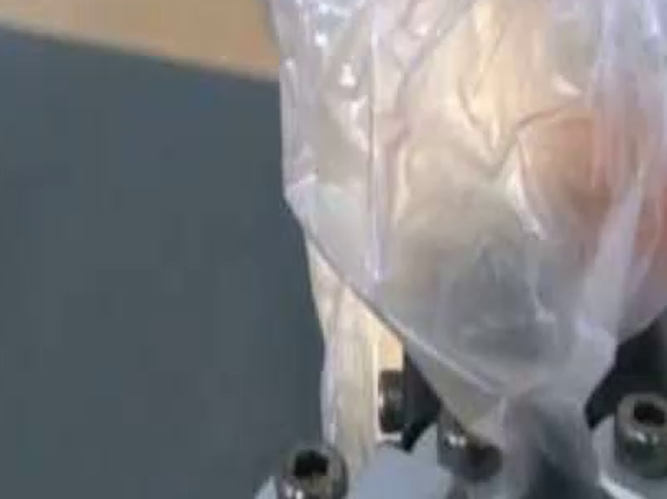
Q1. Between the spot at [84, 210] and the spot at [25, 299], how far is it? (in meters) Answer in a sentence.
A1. The spot at [25, 299] and the spot at [84, 210] are 0.03 m apart.

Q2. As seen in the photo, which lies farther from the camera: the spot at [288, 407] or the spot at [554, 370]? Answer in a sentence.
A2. Of the spot at [288, 407] and the spot at [554, 370], the one with the larger depth is the spot at [288, 407].

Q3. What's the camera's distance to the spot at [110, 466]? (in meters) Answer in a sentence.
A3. The camera is separated from the spot at [110, 466] by 0.22 m.

